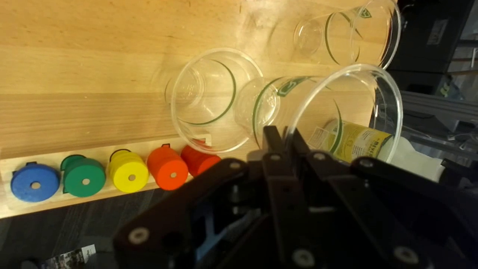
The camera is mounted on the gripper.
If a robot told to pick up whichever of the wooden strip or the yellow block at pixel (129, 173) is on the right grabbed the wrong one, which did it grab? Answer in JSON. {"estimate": "the wooden strip"}
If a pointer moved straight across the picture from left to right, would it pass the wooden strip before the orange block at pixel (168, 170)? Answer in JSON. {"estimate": "yes"}
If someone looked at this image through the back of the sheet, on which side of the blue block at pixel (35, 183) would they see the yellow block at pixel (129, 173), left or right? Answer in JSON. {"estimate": "left"}
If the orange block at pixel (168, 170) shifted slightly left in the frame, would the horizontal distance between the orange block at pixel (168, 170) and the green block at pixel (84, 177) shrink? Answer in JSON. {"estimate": "yes"}
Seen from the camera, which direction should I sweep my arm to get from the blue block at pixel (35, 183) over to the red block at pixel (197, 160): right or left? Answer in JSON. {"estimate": "right"}
